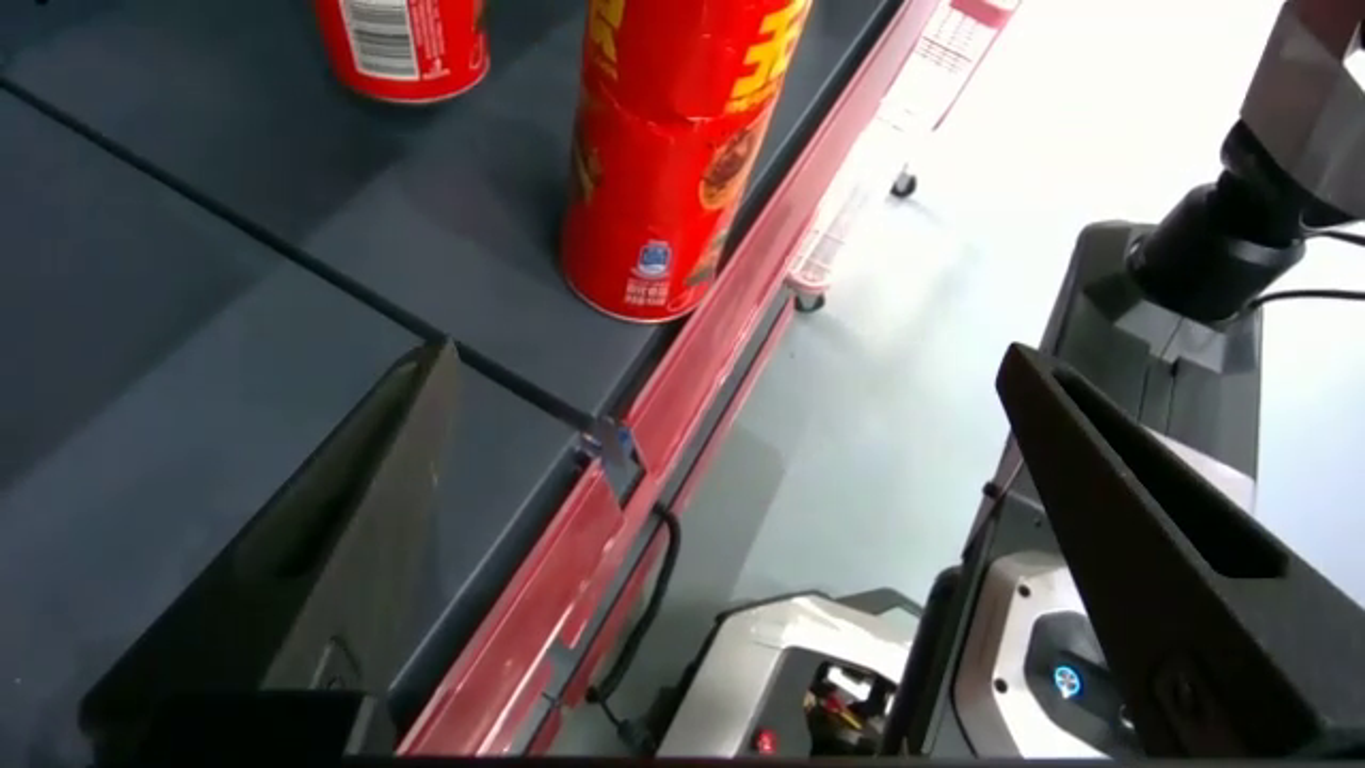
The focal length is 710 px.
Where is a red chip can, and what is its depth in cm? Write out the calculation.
Position in the image: (406, 43)
Edges: (327, 52), (487, 52)
Apparent size = 487 - 327 = 160 px
Physical size ≈ 6.2 cm
Distance = focal length · physical size / apparent size = 710 · 6.2 / 160 = 27.5 cm
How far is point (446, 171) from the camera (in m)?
0.31
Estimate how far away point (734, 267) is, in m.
0.31
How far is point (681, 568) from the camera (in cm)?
118.1
